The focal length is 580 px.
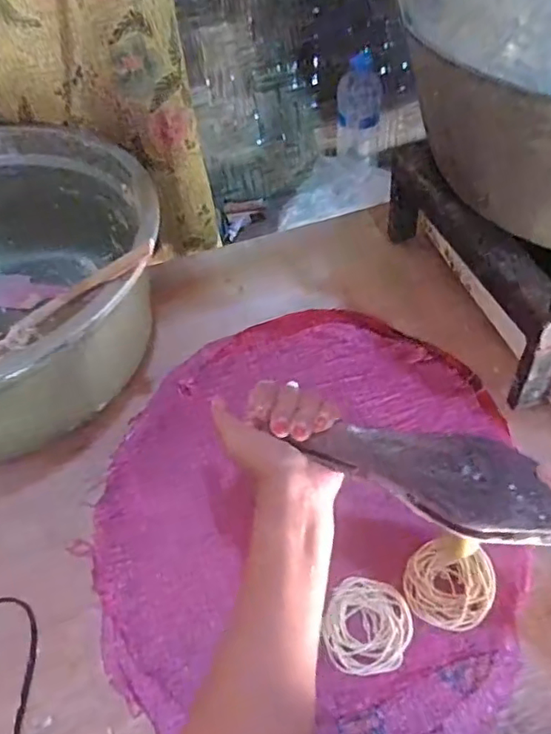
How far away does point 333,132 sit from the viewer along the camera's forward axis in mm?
956

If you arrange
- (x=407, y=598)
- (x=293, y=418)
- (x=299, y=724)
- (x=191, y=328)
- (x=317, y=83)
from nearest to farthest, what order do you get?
(x=299, y=724)
(x=293, y=418)
(x=407, y=598)
(x=191, y=328)
(x=317, y=83)

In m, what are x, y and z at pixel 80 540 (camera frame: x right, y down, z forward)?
(-0.182, 0.162, 0.542)

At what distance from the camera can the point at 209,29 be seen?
79.0cm

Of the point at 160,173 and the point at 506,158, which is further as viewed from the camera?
the point at 160,173

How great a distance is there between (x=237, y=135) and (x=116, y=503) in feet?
2.02

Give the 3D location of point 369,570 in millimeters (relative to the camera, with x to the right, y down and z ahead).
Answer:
(83, 181, 516)

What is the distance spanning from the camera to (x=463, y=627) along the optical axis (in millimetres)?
471

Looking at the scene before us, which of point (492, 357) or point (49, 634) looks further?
point (492, 357)

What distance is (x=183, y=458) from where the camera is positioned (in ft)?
1.93

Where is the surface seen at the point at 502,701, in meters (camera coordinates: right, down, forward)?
(0.173, 0.255, 0.443)

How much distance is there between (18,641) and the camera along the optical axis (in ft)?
1.61

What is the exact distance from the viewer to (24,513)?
0.56 m

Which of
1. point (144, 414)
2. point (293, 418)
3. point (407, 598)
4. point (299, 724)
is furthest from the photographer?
point (144, 414)

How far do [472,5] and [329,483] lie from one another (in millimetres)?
366

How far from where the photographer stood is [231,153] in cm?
93.2

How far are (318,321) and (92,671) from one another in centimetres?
42.6

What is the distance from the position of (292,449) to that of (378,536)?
0.491ft

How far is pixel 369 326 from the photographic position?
0.69m

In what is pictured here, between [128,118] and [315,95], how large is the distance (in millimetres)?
326

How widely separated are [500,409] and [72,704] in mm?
482

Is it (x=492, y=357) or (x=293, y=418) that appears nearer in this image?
(x=293, y=418)

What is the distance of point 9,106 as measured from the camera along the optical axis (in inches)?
27.09
